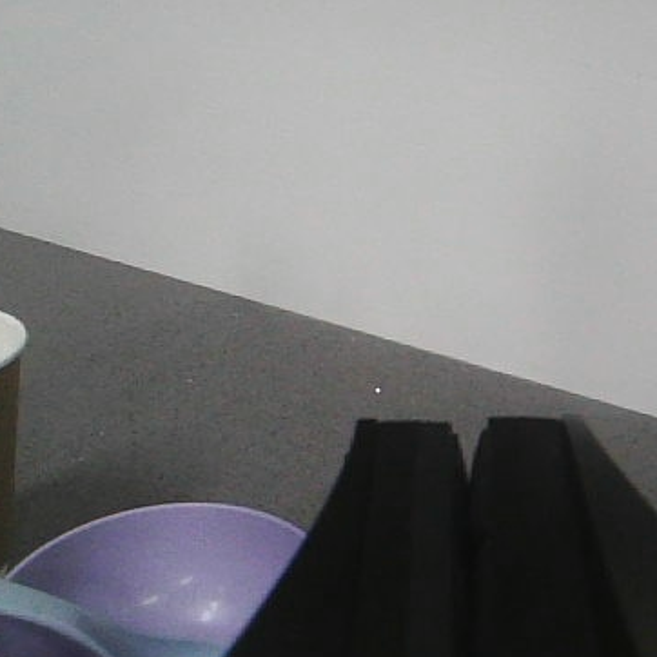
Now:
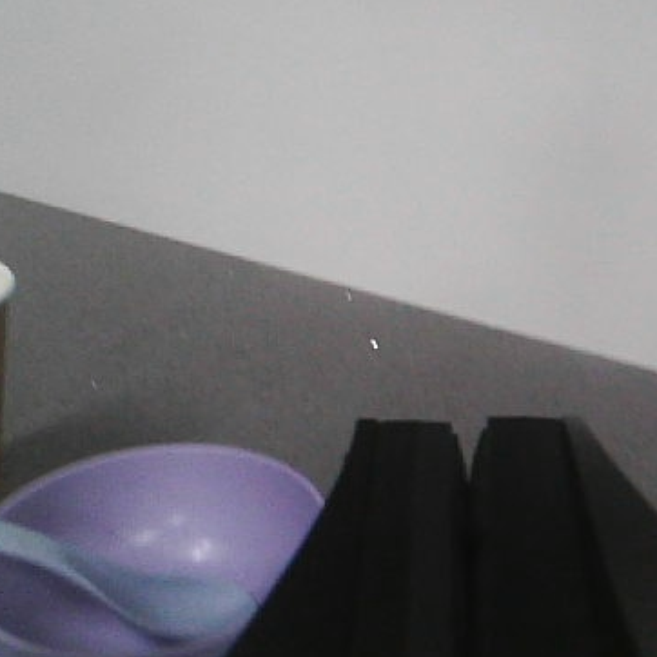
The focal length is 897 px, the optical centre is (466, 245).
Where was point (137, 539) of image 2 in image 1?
[146, 601]
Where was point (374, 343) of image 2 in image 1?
[378, 389]
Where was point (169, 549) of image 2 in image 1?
[178, 610]
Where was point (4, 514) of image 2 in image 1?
[16, 574]
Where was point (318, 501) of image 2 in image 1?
hidden
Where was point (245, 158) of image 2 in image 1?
[252, 202]
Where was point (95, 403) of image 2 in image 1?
[102, 453]
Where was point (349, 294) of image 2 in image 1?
[353, 338]
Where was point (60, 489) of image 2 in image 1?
[71, 550]
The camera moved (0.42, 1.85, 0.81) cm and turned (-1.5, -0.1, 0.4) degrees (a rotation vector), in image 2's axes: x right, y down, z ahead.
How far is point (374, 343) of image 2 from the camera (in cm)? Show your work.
In image 1: (378, 389)
Lens distortion: small
Without the rotation = (378, 389) rotated by (1.5, 0.1, -0.4) degrees = (381, 366)
Parallax in y = 366 - 343 = 23 px
Pixels from centre = 366 - 245 = 121 px
Depth = (focal length * move down - pixels from centre * move ahead) / parallax = (897 * 1.85 - 121 * 0.81) / 23 = (1659.45 - 98.01) / 23 = 1561.44 / 23 = 67.9 cm
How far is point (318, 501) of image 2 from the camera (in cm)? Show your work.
In image 1: hidden, so can't triangulate
Estimated depth: about 38.3 cm
